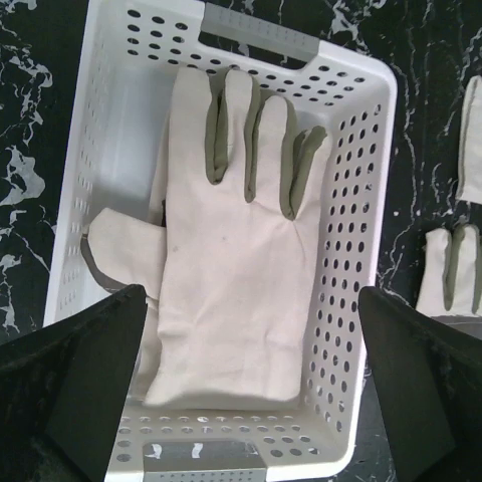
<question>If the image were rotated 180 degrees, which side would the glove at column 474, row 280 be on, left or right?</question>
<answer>Left</answer>
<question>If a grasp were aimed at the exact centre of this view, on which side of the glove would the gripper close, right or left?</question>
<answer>Left</answer>
